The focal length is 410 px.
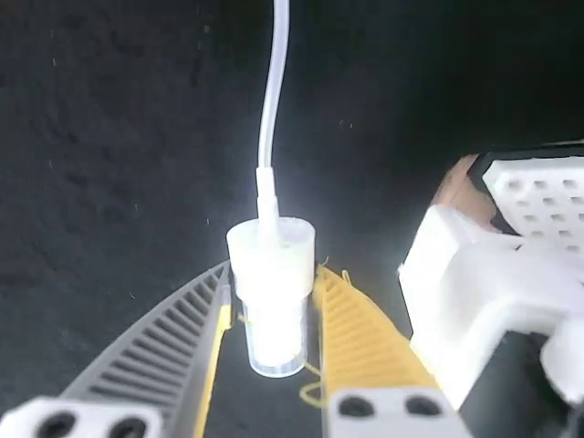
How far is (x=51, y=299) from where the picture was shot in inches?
10.28

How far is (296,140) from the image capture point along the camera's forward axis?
0.20 m

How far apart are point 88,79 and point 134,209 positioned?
0.228 feet

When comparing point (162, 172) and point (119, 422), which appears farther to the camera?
point (162, 172)

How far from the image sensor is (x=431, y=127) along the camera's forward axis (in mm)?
190

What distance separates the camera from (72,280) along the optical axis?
9.96 inches

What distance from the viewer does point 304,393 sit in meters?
0.26

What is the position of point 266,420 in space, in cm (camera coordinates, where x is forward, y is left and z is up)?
(27.4, 0.9, -13.6)

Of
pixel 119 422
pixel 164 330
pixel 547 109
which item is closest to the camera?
pixel 119 422

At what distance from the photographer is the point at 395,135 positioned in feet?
0.64

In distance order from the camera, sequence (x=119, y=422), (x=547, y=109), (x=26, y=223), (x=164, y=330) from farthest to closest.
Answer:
1. (x=26, y=223)
2. (x=547, y=109)
3. (x=164, y=330)
4. (x=119, y=422)

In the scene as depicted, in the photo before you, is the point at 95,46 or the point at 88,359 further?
the point at 88,359

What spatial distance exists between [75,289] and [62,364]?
6.6 cm

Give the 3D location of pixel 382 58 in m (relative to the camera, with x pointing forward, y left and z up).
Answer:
(0.182, -0.044, 0.068)

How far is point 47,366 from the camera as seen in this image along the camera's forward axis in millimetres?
285

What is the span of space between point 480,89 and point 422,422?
153mm

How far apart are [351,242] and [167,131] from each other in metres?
0.11

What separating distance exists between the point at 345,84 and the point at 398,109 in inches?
1.05

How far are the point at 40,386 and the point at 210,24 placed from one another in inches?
10.82

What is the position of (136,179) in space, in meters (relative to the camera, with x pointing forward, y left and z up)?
(0.222, 0.077, 0.018)

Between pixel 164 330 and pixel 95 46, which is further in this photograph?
pixel 95 46

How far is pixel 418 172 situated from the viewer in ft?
0.65

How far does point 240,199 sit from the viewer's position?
217 millimetres
